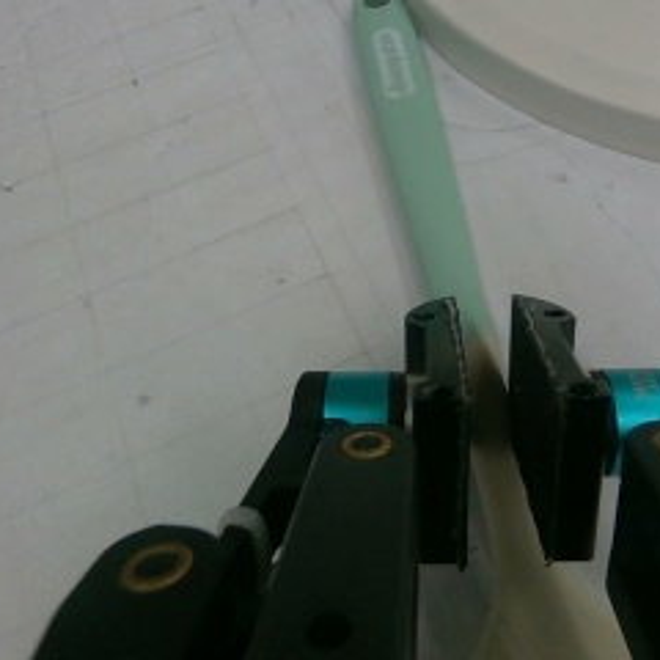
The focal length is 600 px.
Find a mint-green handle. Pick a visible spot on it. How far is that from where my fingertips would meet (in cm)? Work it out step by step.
Where the fingertips would meet: at (469, 375), depth ~ 11.2 cm
Mint-green handle: at (400, 92), depth ~ 14.3 cm
Ahead = object depth - fingertip depth = 14.3 - 11.2 = 3.1 cm
Right of the fingertips ~ -1.4 cm
Down from the fingertips ~ -6.6 cm
Distance = sqrt(ahead**2 + right**2 + down**2) = sqrt(3.1**2 + (-1.4)**2 + (-6.6)**2) = 7.4 cm
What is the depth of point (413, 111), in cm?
14.0
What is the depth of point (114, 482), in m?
0.109
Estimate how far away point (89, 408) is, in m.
0.115
